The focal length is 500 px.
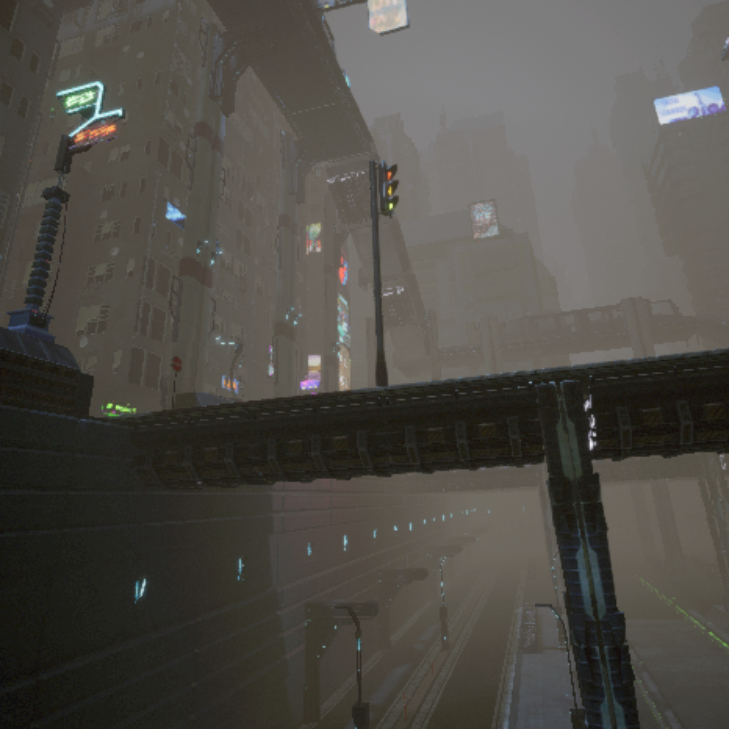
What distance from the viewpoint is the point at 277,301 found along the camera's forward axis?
37363 mm

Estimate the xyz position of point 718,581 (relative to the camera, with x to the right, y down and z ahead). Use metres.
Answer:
(36.85, 22.18, 51.38)

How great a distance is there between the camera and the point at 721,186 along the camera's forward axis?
68510 millimetres

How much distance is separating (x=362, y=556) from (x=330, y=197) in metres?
33.3

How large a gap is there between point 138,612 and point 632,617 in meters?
43.7

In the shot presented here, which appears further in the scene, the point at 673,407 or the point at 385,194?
the point at 385,194

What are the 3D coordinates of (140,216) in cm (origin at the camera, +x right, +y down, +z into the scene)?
(-1421, -963, 3239)

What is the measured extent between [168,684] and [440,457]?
11.4m

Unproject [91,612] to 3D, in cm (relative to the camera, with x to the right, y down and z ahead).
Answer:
(-722, 652, 1458)

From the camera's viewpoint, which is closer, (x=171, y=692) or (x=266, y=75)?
(x=171, y=692)

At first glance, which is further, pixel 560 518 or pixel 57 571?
pixel 57 571

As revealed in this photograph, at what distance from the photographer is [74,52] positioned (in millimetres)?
39257

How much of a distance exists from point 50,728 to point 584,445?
14.3 m

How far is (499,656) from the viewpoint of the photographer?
3238 cm

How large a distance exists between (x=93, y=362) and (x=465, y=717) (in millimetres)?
27601

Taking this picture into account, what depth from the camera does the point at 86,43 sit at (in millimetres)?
38844

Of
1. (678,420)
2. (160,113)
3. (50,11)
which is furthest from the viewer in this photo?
(160,113)

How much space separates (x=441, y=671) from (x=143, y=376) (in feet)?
80.6

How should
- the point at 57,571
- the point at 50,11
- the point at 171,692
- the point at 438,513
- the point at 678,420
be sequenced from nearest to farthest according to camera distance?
1. the point at 678,420
2. the point at 57,571
3. the point at 171,692
4. the point at 50,11
5. the point at 438,513

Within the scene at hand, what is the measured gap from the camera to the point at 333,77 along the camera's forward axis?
34.9 meters

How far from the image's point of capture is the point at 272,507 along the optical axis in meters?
23.9

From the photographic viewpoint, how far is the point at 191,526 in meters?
18.4

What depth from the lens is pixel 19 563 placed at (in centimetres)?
1257
